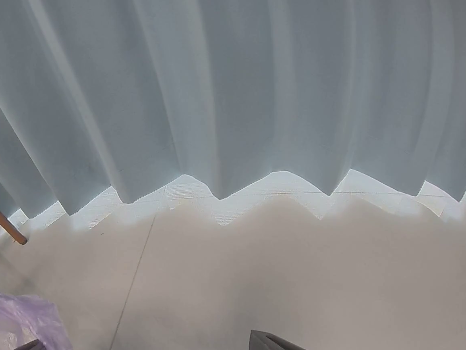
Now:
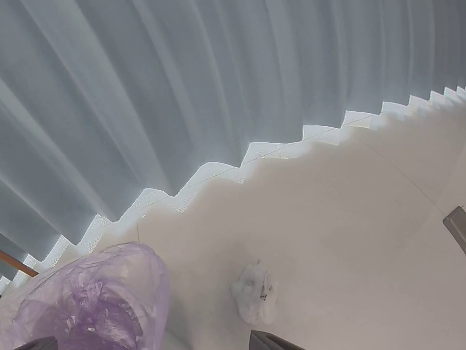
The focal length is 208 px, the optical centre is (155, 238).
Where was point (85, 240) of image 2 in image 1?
[85, 214]
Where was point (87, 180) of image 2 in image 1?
[102, 131]
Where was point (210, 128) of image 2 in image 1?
[309, 120]
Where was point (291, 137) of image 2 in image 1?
[406, 185]
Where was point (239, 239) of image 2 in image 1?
[295, 312]
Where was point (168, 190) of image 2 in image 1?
[215, 187]
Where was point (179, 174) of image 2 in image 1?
[239, 172]
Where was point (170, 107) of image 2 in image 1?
[262, 66]
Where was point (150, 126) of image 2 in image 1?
[222, 76]
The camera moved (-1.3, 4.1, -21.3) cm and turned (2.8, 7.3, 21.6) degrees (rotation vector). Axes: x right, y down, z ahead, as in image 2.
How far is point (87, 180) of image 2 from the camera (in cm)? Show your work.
Match in image 1: (102, 131)
Lens distortion: too large to triangulate
Estimated depth ≈ 55.3 cm
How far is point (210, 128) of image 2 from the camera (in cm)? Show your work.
Match in image 1: (309, 120)
Lens distortion: too large to triangulate
Estimated depth ≈ 53.3 cm
